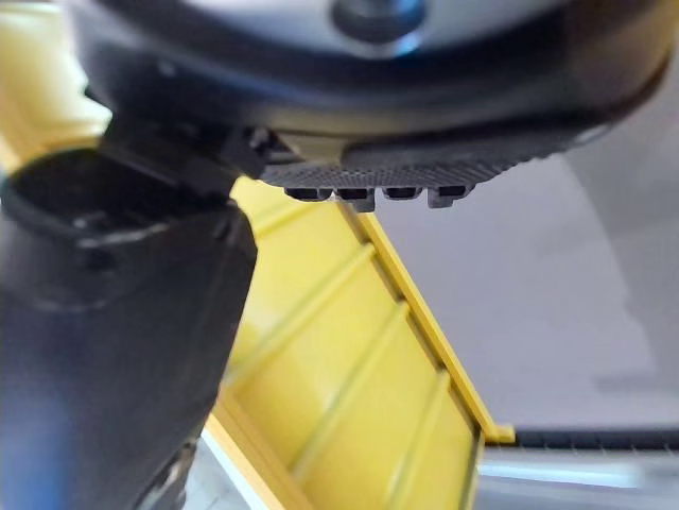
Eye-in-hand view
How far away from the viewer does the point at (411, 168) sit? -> Approx. 0.072 m
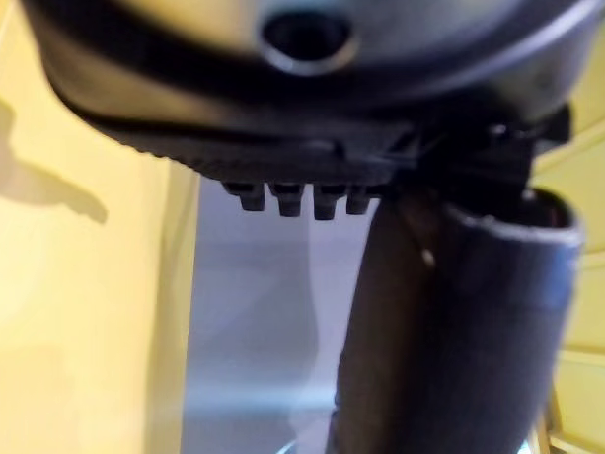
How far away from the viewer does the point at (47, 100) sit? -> Approx. 0.175 m
